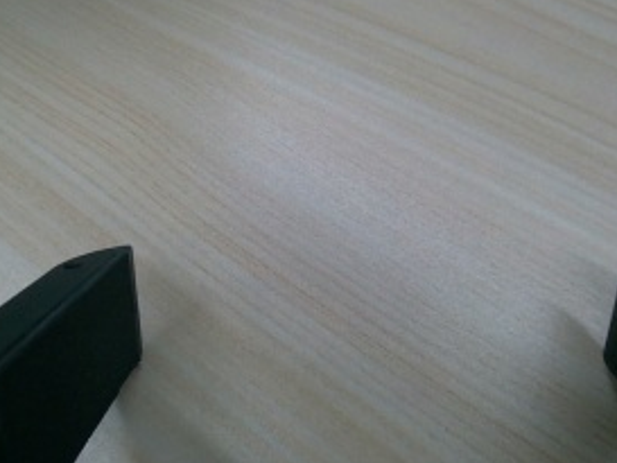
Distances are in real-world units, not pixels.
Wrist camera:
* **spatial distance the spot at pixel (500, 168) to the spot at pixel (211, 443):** 9 cm
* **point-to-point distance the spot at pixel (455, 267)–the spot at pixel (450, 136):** 3 cm
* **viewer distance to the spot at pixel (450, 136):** 12 cm
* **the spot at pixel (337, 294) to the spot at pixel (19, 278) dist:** 7 cm
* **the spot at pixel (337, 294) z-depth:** 10 cm
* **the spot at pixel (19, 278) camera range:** 10 cm
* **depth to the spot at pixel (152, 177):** 12 cm
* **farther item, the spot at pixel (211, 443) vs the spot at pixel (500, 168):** The spot at pixel (500, 168)
